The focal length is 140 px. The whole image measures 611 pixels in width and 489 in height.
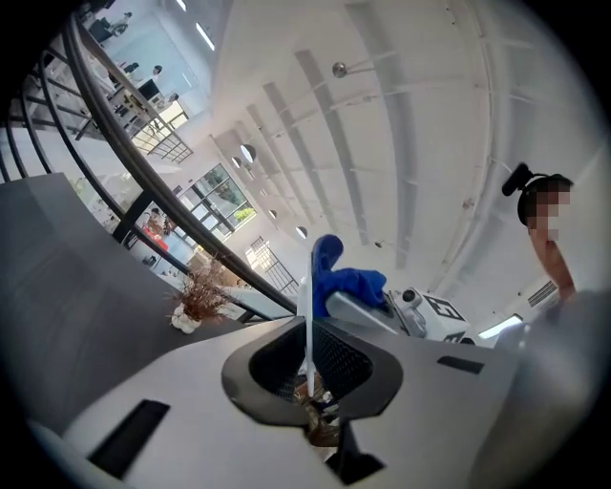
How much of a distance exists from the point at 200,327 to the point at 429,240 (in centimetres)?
378.1

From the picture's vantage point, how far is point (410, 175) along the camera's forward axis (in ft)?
6.86

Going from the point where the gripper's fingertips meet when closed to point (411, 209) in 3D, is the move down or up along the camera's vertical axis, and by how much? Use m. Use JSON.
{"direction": "up", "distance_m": 0.843}

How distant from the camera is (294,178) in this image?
517.3 centimetres

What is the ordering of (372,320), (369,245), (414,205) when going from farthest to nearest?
1. (369,245)
2. (414,205)
3. (372,320)

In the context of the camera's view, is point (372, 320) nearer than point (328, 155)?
Yes

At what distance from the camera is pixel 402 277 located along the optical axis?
3.94m

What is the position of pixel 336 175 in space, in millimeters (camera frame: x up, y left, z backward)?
(2026, -859, -3710)

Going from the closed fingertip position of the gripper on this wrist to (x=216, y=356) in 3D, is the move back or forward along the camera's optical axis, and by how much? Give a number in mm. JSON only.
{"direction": "back", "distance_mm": 45}

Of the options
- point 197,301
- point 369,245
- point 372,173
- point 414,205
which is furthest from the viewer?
point 369,245

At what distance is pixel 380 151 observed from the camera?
7.528 feet

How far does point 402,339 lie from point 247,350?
9.1cm

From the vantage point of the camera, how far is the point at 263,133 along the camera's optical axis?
4.23m

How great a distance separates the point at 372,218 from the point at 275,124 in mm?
4088

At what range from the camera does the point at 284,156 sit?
178.81 inches

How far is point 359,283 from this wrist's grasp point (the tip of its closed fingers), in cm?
5.0

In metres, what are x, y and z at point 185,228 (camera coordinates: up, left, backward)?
(0.085, 0.535, -0.530)

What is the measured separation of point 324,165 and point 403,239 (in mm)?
2959

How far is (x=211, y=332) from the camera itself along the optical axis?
518 mm

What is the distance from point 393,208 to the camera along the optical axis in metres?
2.96

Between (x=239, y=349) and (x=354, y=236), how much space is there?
17.771ft

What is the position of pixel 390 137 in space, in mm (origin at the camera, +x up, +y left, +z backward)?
(1762, -1353, -1748)

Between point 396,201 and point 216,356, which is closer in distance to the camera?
point 216,356

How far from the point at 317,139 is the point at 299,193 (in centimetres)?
266.4

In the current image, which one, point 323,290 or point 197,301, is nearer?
point 323,290

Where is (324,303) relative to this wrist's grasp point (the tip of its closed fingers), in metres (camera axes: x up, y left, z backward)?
(0.003, -0.009, -0.015)

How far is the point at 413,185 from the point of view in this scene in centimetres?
216.0
